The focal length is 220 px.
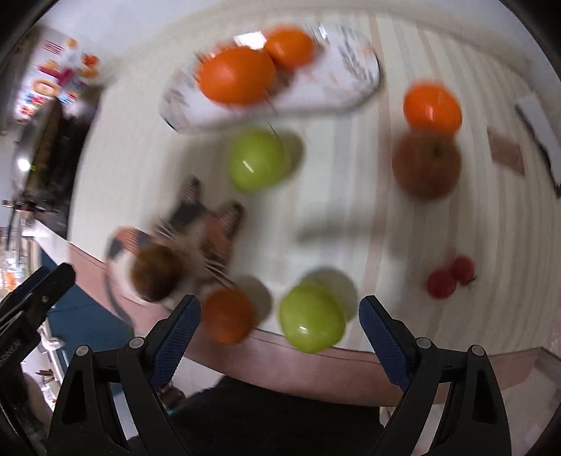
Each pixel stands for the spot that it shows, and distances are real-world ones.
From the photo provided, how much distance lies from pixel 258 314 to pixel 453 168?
0.226 meters

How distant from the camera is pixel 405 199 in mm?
181

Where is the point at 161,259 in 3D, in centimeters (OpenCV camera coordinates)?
(-12.1, 2.1, 20.0)

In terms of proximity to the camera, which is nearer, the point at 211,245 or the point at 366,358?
the point at 366,358

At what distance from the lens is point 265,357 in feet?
0.705

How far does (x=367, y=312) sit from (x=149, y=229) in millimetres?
283

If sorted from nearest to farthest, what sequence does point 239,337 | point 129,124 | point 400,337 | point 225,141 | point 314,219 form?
1. point 400,337
2. point 239,337
3. point 314,219
4. point 225,141
5. point 129,124

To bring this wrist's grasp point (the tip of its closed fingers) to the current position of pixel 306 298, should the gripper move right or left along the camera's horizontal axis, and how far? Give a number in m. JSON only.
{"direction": "right", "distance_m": 0.020}

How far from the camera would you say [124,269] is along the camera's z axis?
0.922 ft

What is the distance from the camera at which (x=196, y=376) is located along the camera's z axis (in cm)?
115.5

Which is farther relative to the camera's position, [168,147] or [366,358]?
[168,147]

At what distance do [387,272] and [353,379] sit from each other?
0.121 meters

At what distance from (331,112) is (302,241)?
0.465ft

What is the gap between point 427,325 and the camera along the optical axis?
0.171 meters

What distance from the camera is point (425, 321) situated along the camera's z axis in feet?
0.564

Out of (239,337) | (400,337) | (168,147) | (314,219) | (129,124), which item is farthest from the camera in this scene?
(129,124)

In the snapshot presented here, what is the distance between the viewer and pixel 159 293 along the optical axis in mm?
197

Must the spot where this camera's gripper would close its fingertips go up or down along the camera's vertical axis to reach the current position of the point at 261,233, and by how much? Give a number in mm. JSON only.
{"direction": "up", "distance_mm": 41}

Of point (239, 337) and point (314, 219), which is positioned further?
point (314, 219)

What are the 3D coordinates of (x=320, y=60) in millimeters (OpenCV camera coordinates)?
(51, -216, 195)

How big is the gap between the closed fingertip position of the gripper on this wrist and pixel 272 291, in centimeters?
8.8

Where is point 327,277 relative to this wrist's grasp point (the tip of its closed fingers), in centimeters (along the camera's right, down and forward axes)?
(4.5, 0.0, 7.2)

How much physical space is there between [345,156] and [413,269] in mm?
129

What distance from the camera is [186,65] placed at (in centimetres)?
26.3

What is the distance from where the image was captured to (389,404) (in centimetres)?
17.4

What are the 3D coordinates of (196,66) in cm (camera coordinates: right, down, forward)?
(-12.3, -25.5, 22.9)

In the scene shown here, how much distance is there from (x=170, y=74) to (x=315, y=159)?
32.9 cm
